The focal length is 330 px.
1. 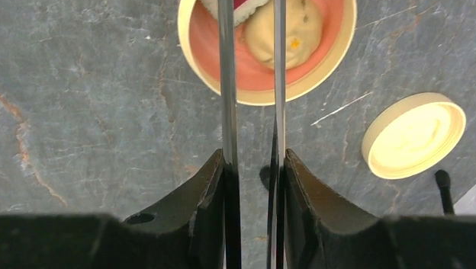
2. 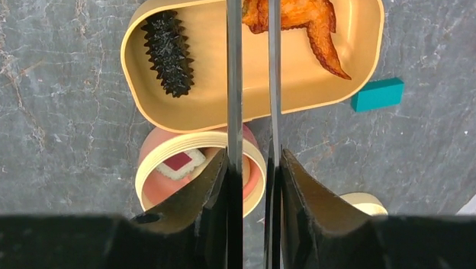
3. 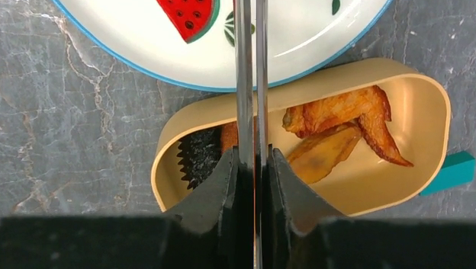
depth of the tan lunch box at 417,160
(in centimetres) 23.2
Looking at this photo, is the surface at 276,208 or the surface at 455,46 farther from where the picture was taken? surface at 455,46
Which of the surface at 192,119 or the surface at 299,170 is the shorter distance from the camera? surface at 192,119
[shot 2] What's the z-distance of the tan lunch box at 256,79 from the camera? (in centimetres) 28.9
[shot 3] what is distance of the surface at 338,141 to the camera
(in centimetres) 22.6
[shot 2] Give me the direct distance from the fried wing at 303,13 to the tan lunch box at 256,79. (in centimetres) 7.2
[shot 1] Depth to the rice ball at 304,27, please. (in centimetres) 22.3
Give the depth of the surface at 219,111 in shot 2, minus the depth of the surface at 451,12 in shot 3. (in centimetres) 7.1
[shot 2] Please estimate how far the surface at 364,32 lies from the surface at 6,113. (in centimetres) 29.7
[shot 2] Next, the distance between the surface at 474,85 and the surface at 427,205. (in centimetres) 20.9
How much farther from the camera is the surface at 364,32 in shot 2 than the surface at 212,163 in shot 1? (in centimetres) 13.4
